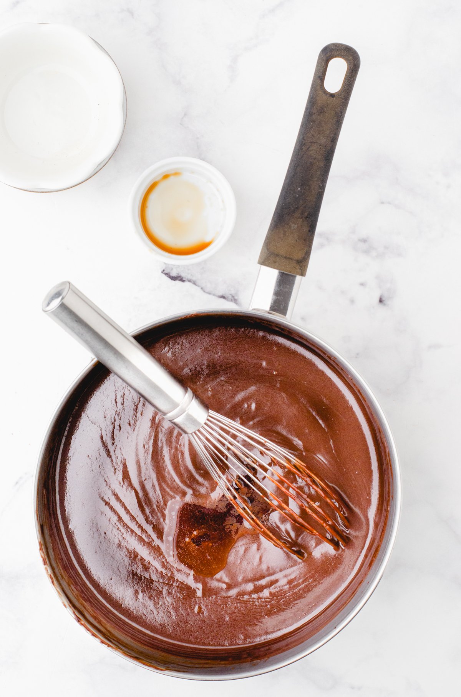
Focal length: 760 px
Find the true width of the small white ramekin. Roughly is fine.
64 millimetres.

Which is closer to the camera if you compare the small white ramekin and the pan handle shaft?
The pan handle shaft.

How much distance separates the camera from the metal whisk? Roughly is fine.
420 millimetres.

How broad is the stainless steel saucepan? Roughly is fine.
163 millimetres.

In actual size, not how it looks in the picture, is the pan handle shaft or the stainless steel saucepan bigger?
The stainless steel saucepan.

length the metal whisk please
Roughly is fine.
210 millimetres.

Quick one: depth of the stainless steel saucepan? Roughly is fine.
406 millimetres.

